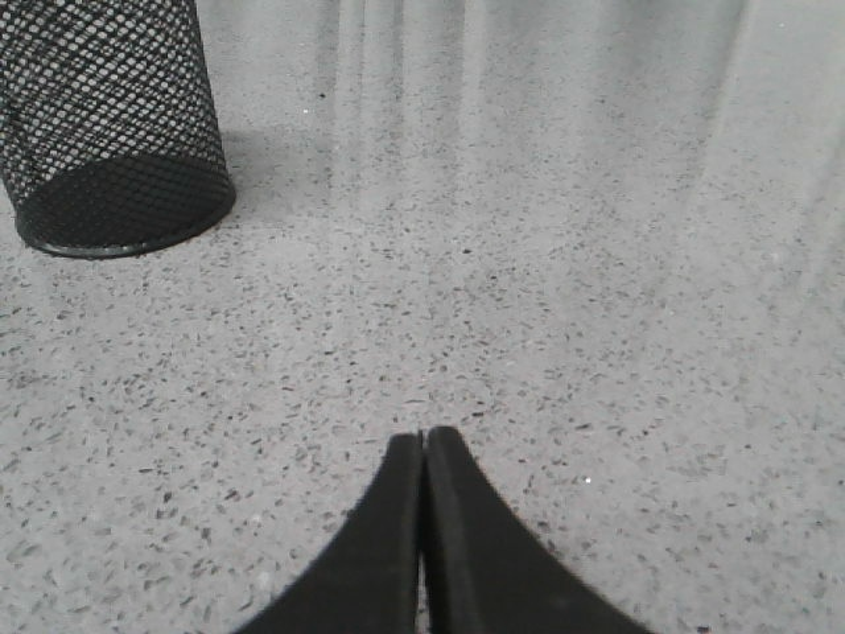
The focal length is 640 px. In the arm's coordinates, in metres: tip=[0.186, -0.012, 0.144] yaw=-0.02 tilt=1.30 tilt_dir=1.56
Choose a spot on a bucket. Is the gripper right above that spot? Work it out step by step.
Bucket: at (112, 126)
Spot straight below the gripper: (435, 587)
Error right in the picture ≈ -0.107 m
Error up in the picture ≈ 0.144 m
Picture right, in the arm's axes = (cos(yaw), sin(yaw)) = (cos(-0.02), sin(-0.02)) = (1.000, -0.020)
Picture up, in the arm's axes = (-sin(yaw), cos(yaw)) = (0.020, 1.000)
Move = error right · picture right + error up · picture up = -0.107 · (1.000, -0.020) + 0.144 · (0.020, 1.000) = (-0.104, 0.146) m
Target = tip + move = (0.186, -0.012) + (-0.104, 0.146) = (0.082, 0.134) m
Distance to move = √((-0.104)² + 0.146²) = 0.179 m
Lined up (within 0.02 m)? 0.179 ≥ 0.02, so no
